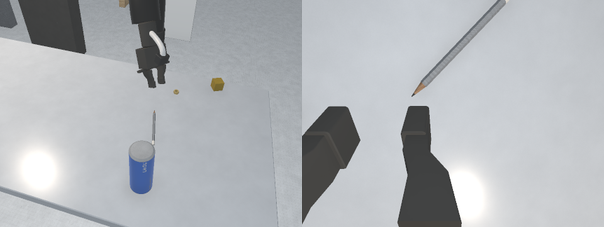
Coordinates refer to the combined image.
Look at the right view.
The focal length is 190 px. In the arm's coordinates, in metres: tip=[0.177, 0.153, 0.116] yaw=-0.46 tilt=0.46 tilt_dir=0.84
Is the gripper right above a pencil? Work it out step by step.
Pencil: at (460, 45)
Where the gripper would land: (401, 102)
Offset right in the image ~ 0.057 m
Offset up in the image ~ 0.053 m
Image right, in the arm's axes = (cos(yaw), sin(yaw)) = (cos(-0.46), sin(-0.46)) = (0.896, -0.444)
Image up, in the arm's axes = (-sin(yaw), cos(yaw)) = (0.444, 0.896)
Move = offset right * image right + offset up * image up = 0.057 * (0.896, -0.444) + 0.053 * (0.444, 0.896) = (0.075, 0.022) m
Target = tip + move = (0.177, 0.153) + (0.075, 0.022) = (0.252, 0.175) m
Length of the move = sqrt(0.075**2 + 0.022**2) = 0.078 m
Lined up (within 0.02 m)? 0.078 >= 0.02, so no
